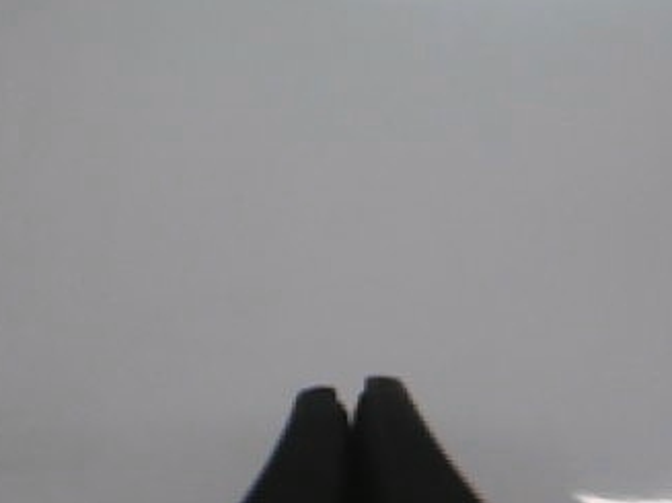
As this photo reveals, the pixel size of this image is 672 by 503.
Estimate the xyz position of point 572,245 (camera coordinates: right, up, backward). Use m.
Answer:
(0.061, 0.002, -0.260)

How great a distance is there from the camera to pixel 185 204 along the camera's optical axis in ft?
0.930

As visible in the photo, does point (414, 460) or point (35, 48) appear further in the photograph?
point (35, 48)

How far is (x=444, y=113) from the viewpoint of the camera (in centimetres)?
27.4

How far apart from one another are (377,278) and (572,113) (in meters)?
0.068

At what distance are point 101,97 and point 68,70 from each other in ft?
0.047

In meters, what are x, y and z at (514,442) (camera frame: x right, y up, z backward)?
(0.045, -0.047, -0.254)

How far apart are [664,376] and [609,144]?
61mm

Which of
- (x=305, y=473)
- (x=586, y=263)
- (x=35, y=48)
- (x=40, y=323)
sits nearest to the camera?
(x=305, y=473)

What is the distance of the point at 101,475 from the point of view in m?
0.271

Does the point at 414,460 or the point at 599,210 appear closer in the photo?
the point at 414,460

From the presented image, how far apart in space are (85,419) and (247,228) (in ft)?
0.218

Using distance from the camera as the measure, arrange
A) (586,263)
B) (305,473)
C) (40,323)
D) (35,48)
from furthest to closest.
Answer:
(35,48), (40,323), (586,263), (305,473)

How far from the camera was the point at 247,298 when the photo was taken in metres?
0.274

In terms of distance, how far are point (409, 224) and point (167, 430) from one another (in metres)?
0.084

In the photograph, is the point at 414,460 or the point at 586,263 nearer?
the point at 414,460

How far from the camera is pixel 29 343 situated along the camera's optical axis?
28.3 cm

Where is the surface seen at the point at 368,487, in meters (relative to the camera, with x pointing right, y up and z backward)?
(0.003, -0.021, -0.093)

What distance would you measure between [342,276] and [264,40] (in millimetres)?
74

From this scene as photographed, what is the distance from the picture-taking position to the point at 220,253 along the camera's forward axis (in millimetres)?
278

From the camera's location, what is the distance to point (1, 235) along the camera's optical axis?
0.293m

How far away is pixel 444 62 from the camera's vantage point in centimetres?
27.7

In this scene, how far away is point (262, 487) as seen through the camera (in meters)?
0.092
